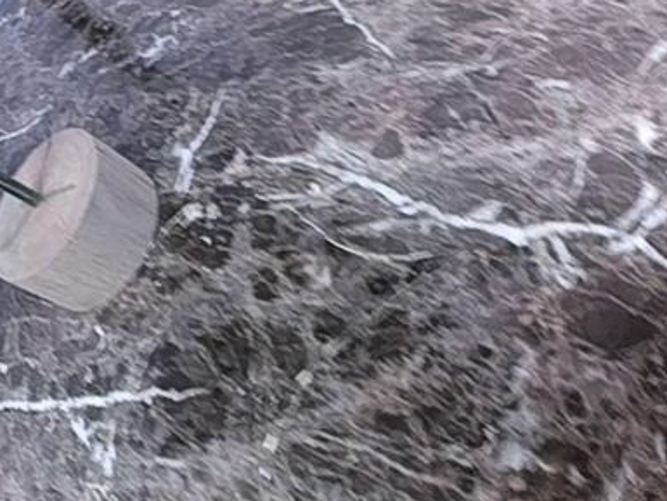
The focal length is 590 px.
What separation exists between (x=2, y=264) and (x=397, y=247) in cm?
21.3

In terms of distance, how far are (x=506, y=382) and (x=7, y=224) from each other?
27.4 cm

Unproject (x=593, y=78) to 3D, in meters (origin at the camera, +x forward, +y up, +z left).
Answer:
(0.236, 0.076, -0.113)

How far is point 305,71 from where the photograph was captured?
314 millimetres

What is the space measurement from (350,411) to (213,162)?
0.527 feet

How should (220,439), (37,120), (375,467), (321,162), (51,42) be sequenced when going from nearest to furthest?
(375,467) → (220,439) → (321,162) → (37,120) → (51,42)

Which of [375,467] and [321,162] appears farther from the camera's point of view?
[321,162]

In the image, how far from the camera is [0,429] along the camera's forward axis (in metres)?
0.316

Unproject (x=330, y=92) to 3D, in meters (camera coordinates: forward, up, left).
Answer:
(0.299, 0.081, 0.001)

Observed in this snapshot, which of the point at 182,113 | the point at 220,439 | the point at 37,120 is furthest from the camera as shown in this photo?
the point at 37,120

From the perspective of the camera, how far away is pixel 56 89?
0.448m

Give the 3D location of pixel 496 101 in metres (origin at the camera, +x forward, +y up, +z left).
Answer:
(0.253, 0.067, -0.073)

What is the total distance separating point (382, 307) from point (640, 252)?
104mm

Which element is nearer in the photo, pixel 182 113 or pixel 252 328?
pixel 252 328

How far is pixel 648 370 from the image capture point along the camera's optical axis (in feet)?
0.599

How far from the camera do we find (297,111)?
0.304 metres

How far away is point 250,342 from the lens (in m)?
0.259

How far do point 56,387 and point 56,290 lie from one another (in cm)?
6.1

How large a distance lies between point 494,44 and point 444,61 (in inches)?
1.02

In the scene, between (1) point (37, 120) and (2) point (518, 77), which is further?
(1) point (37, 120)

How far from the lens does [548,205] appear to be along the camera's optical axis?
0.224m

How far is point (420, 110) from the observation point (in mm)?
270

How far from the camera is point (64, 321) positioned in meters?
0.324
